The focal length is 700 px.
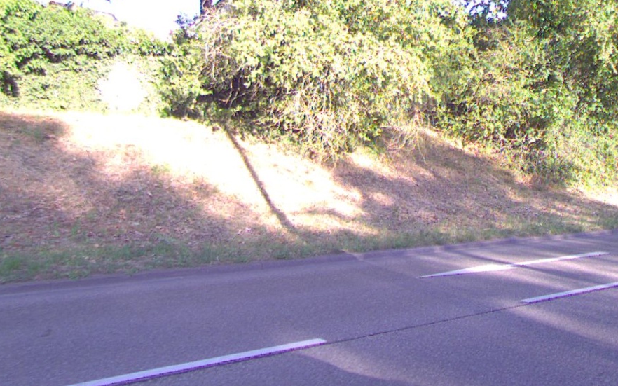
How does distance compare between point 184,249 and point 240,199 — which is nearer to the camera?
point 184,249

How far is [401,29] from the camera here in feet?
56.1

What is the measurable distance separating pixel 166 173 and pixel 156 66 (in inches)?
314

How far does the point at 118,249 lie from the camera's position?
9969 millimetres

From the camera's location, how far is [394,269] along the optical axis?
9876 mm

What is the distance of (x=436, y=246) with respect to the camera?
490 inches

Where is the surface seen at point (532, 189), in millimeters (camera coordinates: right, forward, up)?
(6494, 20029, 105)

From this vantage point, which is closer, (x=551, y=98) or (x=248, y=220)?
(x=248, y=220)

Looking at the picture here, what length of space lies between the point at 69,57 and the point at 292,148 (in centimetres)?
715

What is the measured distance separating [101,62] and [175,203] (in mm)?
8865

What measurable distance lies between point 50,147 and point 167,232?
380 cm

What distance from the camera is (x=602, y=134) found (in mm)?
22240

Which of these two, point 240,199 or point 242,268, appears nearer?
point 242,268

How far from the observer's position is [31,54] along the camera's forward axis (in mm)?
18645

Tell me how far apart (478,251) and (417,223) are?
2.44m

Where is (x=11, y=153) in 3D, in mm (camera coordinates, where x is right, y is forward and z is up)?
(-5448, 12925, 714)

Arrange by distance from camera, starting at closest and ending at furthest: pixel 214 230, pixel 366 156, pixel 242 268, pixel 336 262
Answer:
pixel 242 268, pixel 336 262, pixel 214 230, pixel 366 156

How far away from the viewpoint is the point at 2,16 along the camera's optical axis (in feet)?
58.0

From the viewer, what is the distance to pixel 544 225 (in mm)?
15123

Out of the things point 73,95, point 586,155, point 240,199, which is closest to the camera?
point 240,199

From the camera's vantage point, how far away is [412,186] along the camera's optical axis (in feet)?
55.8

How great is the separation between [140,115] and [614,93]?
14.8m

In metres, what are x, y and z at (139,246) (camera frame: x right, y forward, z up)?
(-2.47, 10.29, -0.74)
